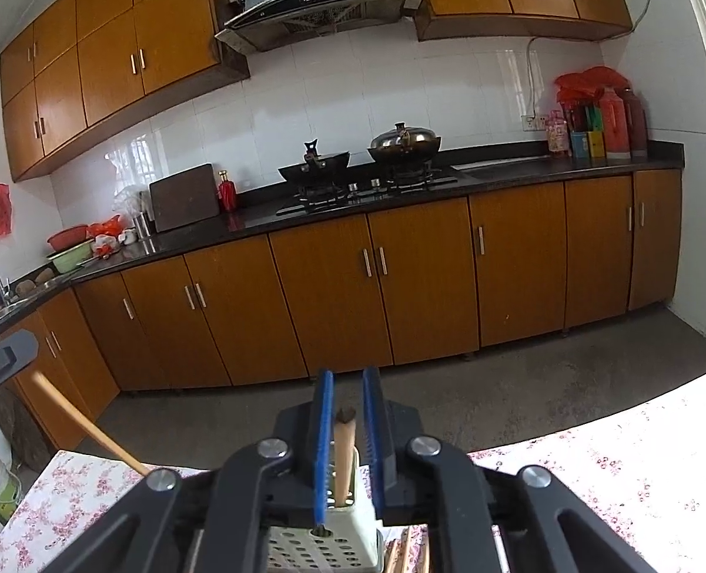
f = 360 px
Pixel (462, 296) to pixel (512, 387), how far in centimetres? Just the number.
42
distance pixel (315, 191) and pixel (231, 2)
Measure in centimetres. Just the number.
113
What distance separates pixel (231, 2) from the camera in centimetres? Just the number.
131
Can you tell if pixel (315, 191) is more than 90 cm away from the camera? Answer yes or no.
yes
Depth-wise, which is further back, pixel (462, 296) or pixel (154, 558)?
pixel (462, 296)
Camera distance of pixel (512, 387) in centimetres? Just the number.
127
